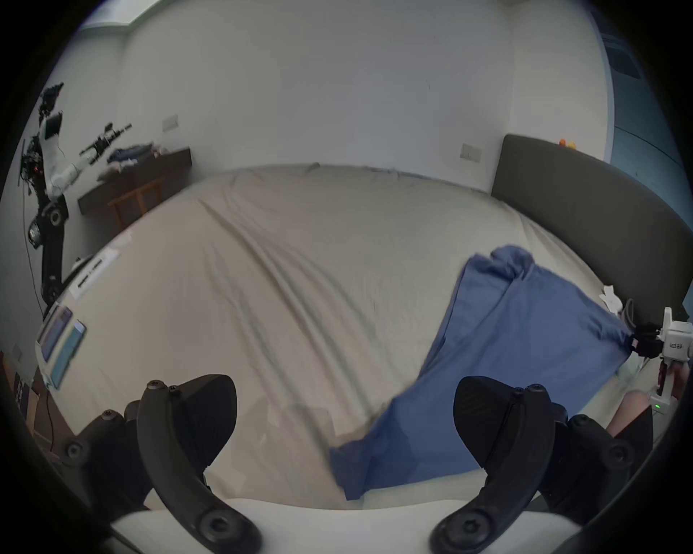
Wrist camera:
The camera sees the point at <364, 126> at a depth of 103.1 cm.
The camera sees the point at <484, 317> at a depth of 28.4 cm.
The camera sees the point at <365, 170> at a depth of 111.8 cm.
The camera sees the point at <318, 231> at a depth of 46.2 cm.
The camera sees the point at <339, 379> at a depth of 20.6 cm.
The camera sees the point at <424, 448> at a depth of 14.6 cm.
